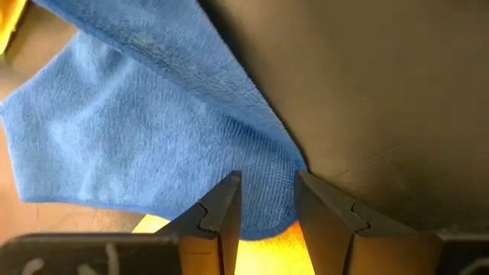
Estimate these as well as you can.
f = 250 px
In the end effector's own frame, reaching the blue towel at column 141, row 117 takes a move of 7.8 cm to the left, 1.5 cm up and 5.7 cm forward.
